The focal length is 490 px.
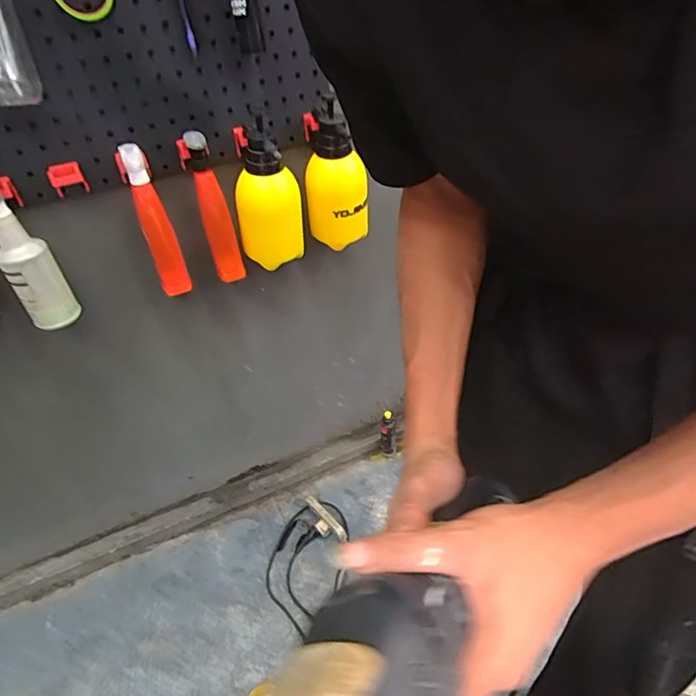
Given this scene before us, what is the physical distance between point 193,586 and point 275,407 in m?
0.493

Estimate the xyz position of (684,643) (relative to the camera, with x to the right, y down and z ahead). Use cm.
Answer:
(36.3, 31.8, 52.3)

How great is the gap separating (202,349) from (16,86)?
0.665m

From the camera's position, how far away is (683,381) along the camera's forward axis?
35.1cm

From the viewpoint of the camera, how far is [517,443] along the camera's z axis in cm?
49.3

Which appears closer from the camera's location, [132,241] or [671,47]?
[671,47]

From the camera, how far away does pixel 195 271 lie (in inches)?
41.48

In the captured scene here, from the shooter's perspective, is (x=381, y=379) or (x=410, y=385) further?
(x=381, y=379)

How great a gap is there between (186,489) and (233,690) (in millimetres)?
500

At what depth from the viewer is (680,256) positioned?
0.256 metres

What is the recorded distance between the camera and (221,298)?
1.121m

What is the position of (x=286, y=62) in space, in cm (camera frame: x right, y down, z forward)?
(-11.8, -55.3, 94.1)

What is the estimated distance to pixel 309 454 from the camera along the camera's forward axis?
4.748 feet

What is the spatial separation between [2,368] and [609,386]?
1157 millimetres

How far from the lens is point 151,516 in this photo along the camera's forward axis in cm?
130.2

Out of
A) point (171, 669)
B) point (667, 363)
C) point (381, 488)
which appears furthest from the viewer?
point (381, 488)

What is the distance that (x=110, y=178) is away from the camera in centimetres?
91.2

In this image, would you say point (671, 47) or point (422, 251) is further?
point (422, 251)

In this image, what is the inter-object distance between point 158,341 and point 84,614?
680 millimetres

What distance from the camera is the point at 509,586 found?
26.3cm

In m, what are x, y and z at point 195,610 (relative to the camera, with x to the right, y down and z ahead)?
(-0.363, 0.626, 1.158)

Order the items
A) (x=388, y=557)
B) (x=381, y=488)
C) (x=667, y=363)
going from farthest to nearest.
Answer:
(x=381, y=488)
(x=667, y=363)
(x=388, y=557)

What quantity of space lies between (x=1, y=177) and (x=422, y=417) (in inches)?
32.84
